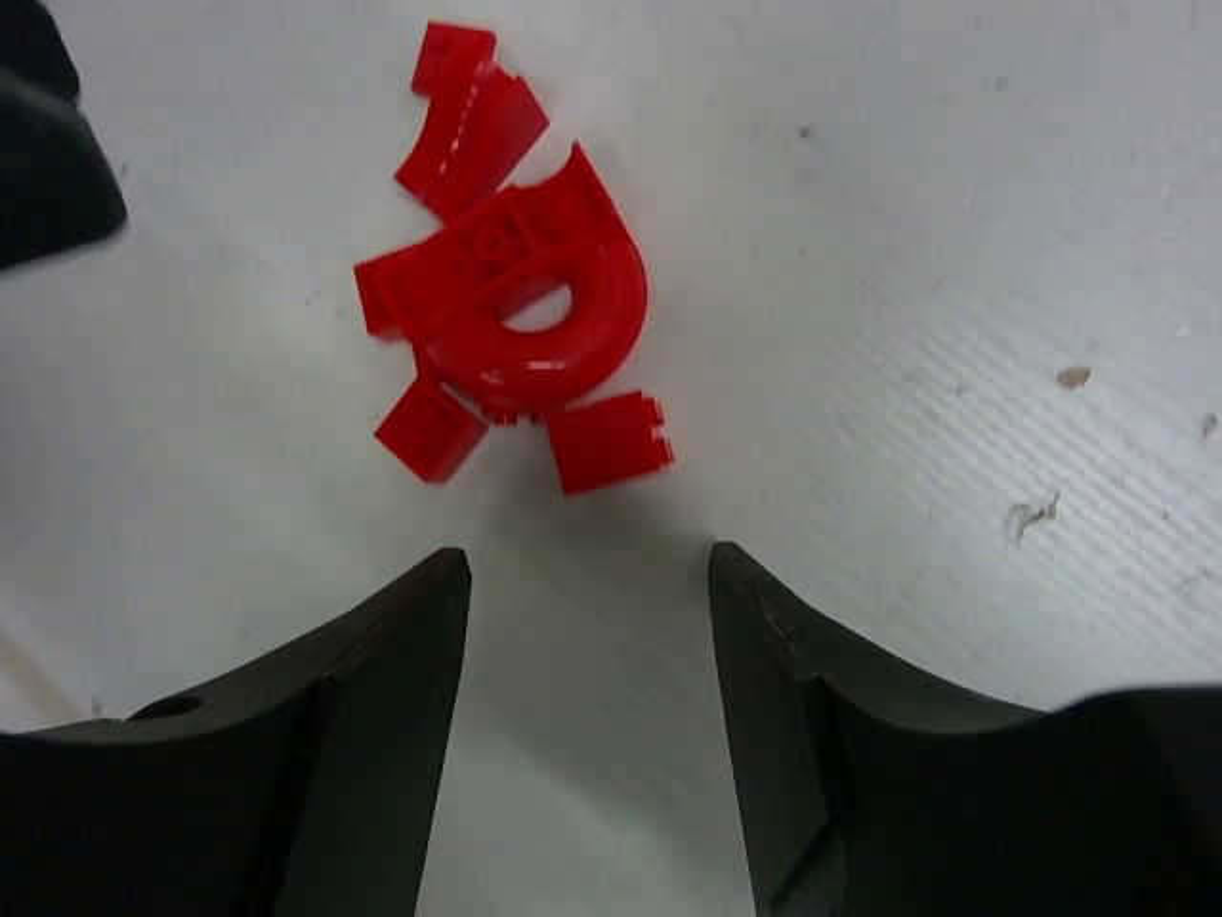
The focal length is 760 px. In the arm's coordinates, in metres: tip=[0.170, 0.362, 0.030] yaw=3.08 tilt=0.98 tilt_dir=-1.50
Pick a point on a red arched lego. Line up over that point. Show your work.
Red arched lego: pixel (485, 119)
Where the gripper would land: (597, 560)
Gap right in the picture ≈ -0.019 m
Gap up in the picture ≈ 0.090 m
Picture right, in the arm's axes = (cos(yaw), sin(yaw)) = (cos(3.08), sin(3.08)) = (-0.998, 0.062)
Picture up, in the arm's axes = (-sin(yaw), cos(yaw)) = (-0.062, -0.998)
Move = gap right × picture right + gap up × picture up = -0.019 × (-0.998, 0.062) + 0.090 × (-0.062, -0.998) = (0.013, -0.091) m
Goal = tip + move = (0.170, 0.362) + (0.013, -0.091) = (0.183, 0.271) m
Length of the move = √(0.013² + (-0.091)²) = 0.092 m
Lined up to begin with (within 0.02 m)? 0.092 ≥ 0.02, so no
